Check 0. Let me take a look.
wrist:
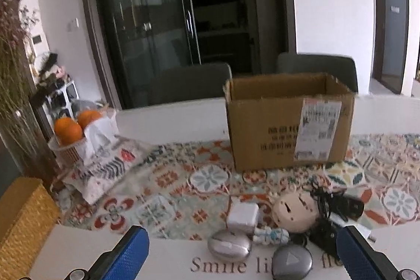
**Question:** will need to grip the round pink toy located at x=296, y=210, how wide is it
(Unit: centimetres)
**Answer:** 7.0

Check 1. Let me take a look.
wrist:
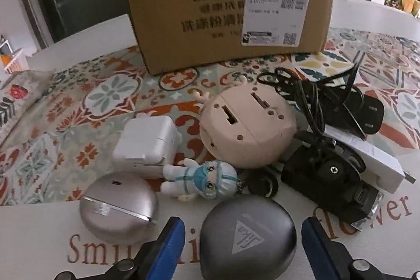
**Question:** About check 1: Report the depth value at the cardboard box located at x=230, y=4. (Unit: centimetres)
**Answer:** 19.7

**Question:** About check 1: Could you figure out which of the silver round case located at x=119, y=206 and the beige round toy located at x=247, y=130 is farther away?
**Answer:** beige round toy

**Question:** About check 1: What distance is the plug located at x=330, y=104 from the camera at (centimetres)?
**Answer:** 14.7

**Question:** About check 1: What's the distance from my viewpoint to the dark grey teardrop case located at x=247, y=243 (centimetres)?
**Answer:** 11.1

